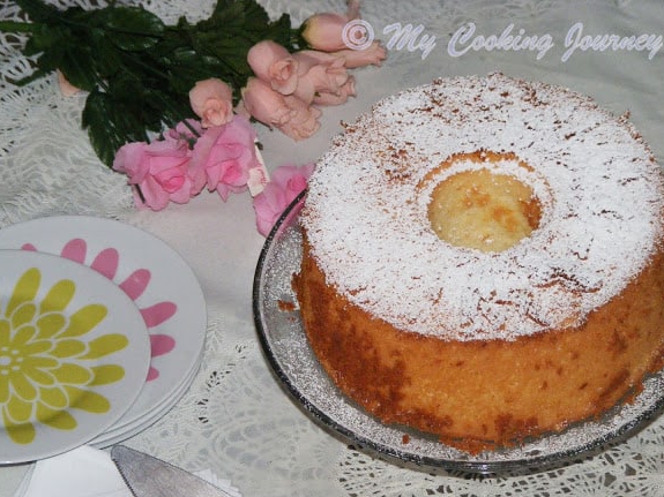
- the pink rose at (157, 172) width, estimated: 55 millimetres
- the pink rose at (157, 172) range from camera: 1092 millimetres
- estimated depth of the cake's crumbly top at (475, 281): 897 millimetres
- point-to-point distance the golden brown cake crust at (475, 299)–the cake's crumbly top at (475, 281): 11 millimetres
